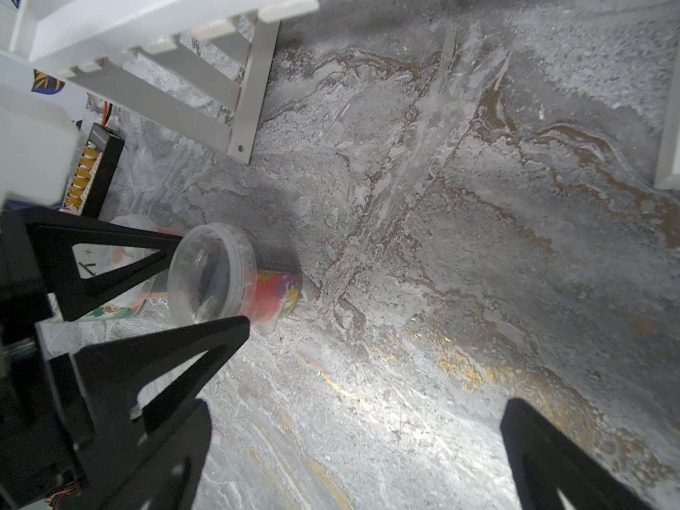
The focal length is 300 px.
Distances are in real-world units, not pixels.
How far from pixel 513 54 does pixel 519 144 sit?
5.2 cm

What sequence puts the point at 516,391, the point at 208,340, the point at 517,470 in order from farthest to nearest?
the point at 208,340 > the point at 516,391 > the point at 517,470

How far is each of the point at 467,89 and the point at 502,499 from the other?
21.1 centimetres

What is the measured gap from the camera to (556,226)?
0.485 ft

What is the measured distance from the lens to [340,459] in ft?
0.658

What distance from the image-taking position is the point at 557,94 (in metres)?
0.153

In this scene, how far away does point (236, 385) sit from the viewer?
25.9 cm

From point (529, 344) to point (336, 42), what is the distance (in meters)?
0.244

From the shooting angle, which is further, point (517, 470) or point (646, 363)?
point (646, 363)

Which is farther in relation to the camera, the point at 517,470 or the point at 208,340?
the point at 208,340

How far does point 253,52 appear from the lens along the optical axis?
0.881ft

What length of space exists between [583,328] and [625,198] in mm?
61

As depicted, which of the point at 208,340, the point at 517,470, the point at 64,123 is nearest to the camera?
the point at 517,470

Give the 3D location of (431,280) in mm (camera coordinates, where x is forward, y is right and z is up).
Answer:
(180, 55, -14)

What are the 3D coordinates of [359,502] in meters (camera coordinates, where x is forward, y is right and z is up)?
(0.190, 0.013, -0.141)

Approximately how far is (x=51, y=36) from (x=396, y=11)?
0.656 feet

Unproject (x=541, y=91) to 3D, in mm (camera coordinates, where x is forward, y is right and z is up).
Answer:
(157, 111, 84)

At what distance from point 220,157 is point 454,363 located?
269mm

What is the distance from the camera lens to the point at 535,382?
0.147 meters

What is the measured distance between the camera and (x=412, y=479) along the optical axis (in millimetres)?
175

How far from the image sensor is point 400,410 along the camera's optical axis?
18.2 centimetres

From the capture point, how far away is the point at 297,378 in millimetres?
226

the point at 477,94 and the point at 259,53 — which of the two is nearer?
the point at 477,94
